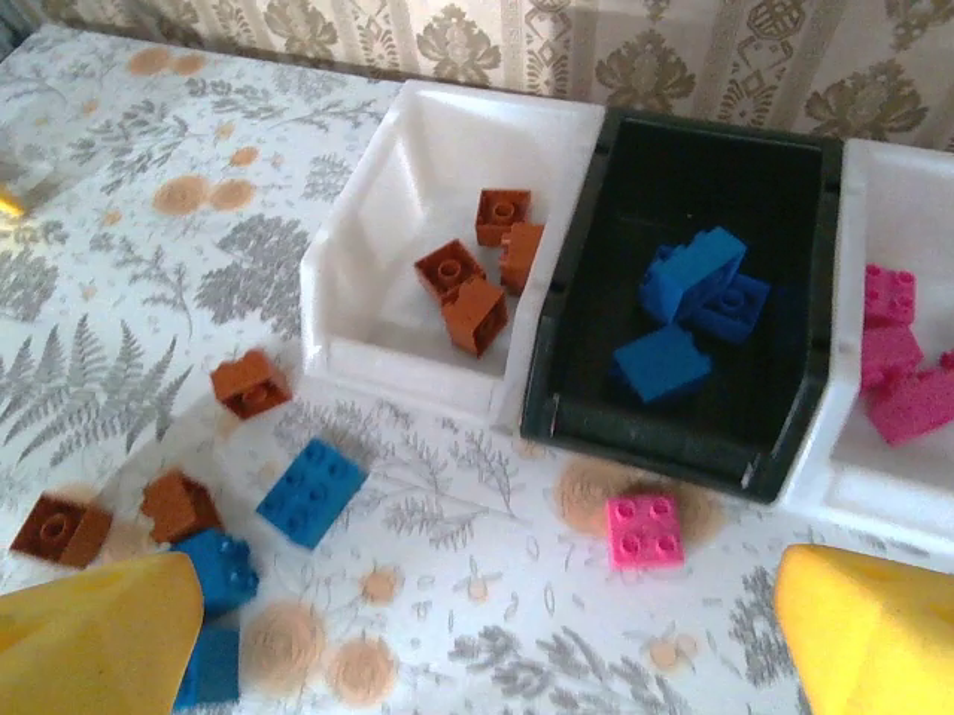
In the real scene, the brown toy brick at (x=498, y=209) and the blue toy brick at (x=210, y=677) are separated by 29.0 centimetres, point to point.
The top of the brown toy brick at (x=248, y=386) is 3.2 centimetres above the table.
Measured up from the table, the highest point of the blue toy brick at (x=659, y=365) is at 3.6 centimetres.
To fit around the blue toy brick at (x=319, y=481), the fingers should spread 4.5 centimetres.
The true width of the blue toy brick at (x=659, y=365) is 4.1 centimetres.
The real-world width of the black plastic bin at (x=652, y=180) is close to 11.9 centimetres.
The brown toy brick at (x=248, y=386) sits 31.2 centimetres from the camera.
